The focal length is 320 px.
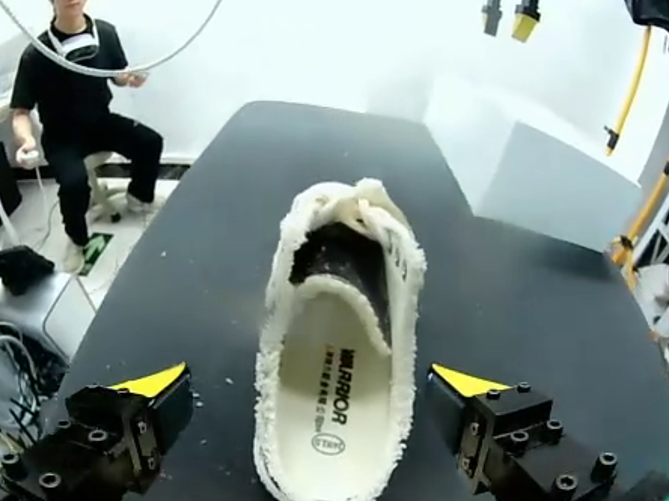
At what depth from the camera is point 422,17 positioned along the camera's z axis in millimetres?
1102

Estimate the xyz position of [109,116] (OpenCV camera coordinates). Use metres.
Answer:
(-0.917, -0.570, 0.991)

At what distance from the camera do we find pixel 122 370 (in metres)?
0.168

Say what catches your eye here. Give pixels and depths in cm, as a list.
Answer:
- shoe (339,355): 17.8 cm

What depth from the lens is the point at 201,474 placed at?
132 millimetres

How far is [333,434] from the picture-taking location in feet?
0.480

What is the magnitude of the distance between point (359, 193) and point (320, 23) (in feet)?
4.434

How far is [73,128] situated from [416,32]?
4.918ft

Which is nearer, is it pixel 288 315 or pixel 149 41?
pixel 288 315

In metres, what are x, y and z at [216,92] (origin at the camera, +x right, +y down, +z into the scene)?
(-0.574, -0.795, 1.371)

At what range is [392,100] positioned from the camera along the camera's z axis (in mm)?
1393

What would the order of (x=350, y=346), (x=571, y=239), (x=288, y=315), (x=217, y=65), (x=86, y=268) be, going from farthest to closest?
(x=217, y=65)
(x=86, y=268)
(x=571, y=239)
(x=350, y=346)
(x=288, y=315)

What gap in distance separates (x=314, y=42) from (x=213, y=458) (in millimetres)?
1512

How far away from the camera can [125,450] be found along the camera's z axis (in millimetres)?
57

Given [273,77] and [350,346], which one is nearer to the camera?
[350,346]

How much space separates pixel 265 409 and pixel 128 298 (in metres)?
0.158

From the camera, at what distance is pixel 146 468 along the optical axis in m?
0.065

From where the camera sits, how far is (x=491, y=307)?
273mm
